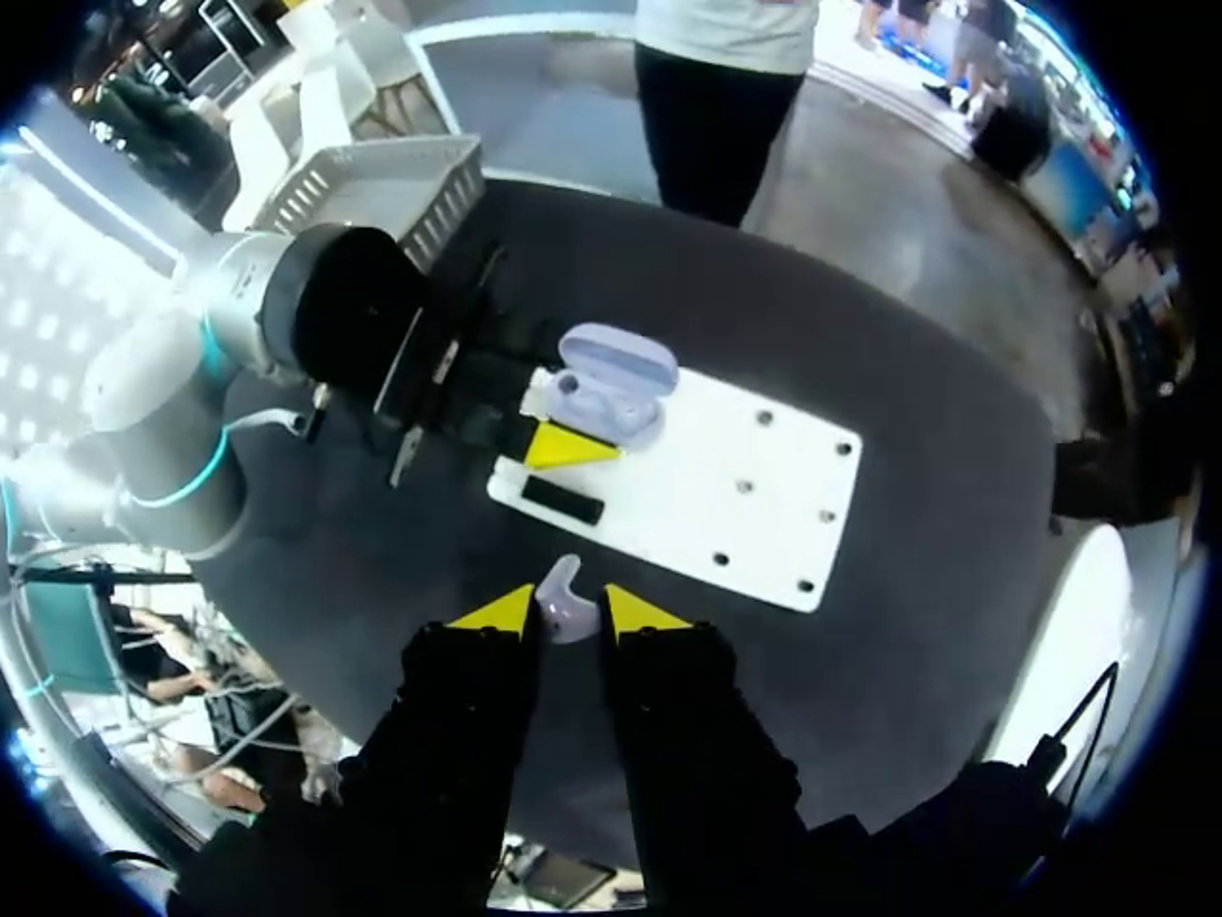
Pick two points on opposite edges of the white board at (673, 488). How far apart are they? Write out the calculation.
Physical span ~ 15.5 cm
Endpoints: (648, 560), (713, 380)
Span in the image = sqrt((713 - 648)**2 + (560 - 380)**2) = 191 px
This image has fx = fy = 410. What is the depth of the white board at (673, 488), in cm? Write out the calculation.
Depth = focal length * physical span / span in the image = 410 * 15.5 / 191 = 33.3 cm
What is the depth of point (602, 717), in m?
0.287
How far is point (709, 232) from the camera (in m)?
0.358
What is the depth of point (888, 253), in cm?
107.0
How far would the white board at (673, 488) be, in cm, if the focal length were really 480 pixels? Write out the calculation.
Depth = focal length * physical span / span in the image = 480 * 15.5 / 191 = 39.0 cm
